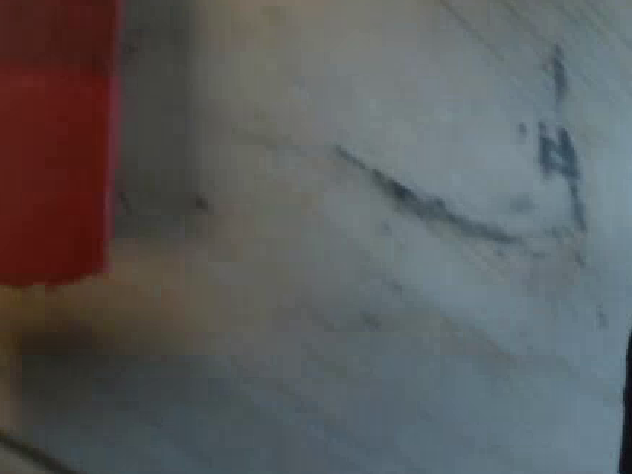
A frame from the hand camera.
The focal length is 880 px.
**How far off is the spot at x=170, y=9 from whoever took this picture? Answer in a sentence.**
The distance from the camera to the spot at x=170, y=9 is 12.8 cm.

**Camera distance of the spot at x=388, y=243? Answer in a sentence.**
The depth of the spot at x=388, y=243 is 14.6 cm.

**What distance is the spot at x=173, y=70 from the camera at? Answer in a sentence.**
The spot at x=173, y=70 lies at roughly 13.1 cm from the camera.

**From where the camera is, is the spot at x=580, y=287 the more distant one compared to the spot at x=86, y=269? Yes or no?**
Yes

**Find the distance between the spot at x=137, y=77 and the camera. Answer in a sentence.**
The camera is separated from the spot at x=137, y=77 by 13.0 cm.

